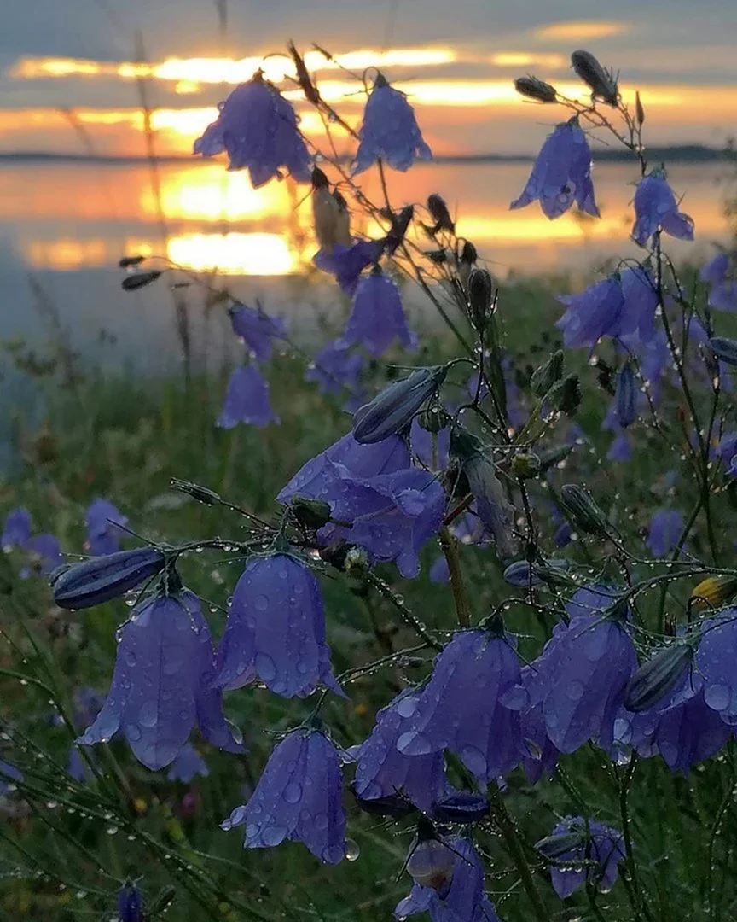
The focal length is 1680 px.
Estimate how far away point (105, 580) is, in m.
0.197
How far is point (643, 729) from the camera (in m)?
0.200
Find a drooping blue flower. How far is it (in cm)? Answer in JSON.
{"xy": [164, 684], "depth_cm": 20.2}
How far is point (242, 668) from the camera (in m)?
0.200
